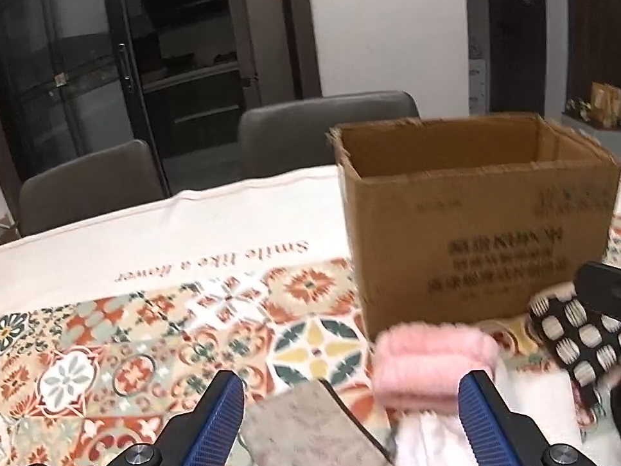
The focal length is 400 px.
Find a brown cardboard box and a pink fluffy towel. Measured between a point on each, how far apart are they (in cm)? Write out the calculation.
Brown cardboard box: pixel (463, 216), depth ≈ 27.6 cm
Pink fluffy towel: pixel (420, 364), depth ≈ 26.7 cm
Difference across the image ≈ 10.9 cm
Depth difference = 27.6 − 26.7 = 0.9 cm
Total distance = √(difference across the image² + depth difference²) = √(10.9² + 0.9²) = 10.9 cm
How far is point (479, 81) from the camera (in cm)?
326.8
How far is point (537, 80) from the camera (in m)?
2.536
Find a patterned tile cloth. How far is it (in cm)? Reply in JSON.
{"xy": [64, 387], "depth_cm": 32.1}
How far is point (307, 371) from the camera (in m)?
0.327
